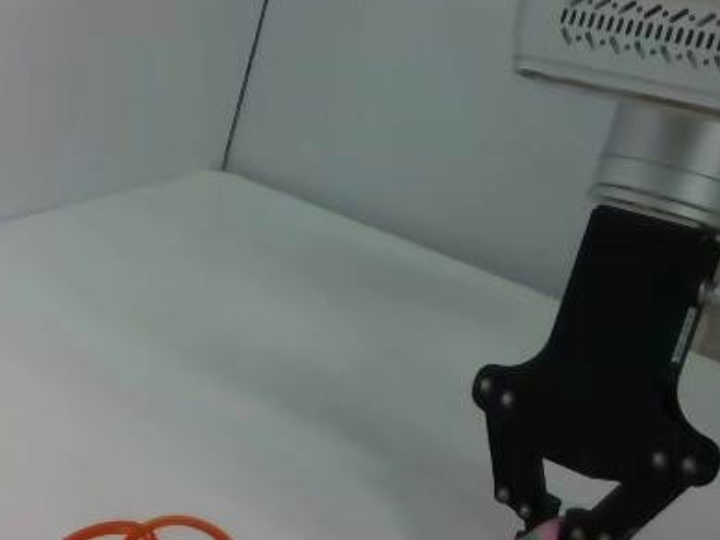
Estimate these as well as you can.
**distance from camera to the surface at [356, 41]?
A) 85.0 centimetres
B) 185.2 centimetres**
A

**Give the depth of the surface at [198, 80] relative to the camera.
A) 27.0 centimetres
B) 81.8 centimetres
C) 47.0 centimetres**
B

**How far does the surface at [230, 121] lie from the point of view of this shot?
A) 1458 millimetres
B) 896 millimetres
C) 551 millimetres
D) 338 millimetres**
B

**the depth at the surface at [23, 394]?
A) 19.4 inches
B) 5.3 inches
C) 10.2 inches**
A

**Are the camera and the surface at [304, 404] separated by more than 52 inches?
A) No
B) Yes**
A

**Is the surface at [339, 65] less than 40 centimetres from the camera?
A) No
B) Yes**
A

